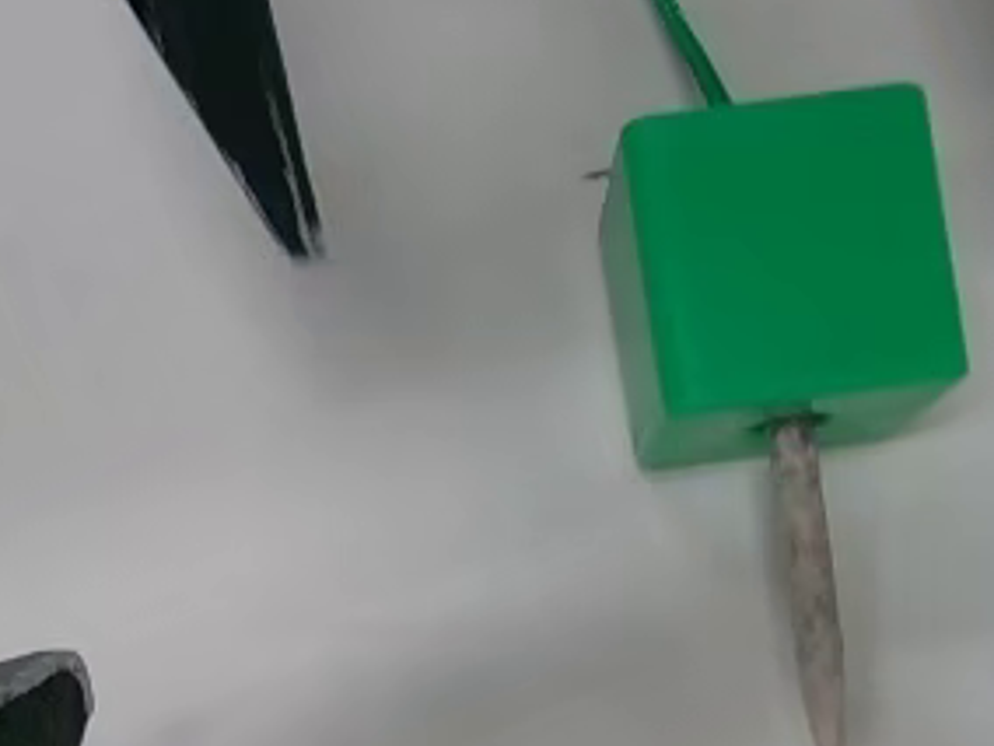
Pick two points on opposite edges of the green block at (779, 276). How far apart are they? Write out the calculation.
Real size ~ 2.9 cm
Opposite edges: (754, 104), (800, 413)
Size in the image = sqrt((800 - 754)**2 + (413 - 104)**2) = 312 px
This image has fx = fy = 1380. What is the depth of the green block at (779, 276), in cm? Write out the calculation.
Depth = focal length * real size / size in the image = 1380 * 2.9 / 312 = 12.8 cm
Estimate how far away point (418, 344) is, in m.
0.154
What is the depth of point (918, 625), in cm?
14.6
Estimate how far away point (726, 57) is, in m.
0.156
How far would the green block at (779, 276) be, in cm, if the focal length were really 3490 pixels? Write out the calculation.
Depth = focal length * real size / size in the image = 3490 * 2.9 / 312 = 32.4 cm
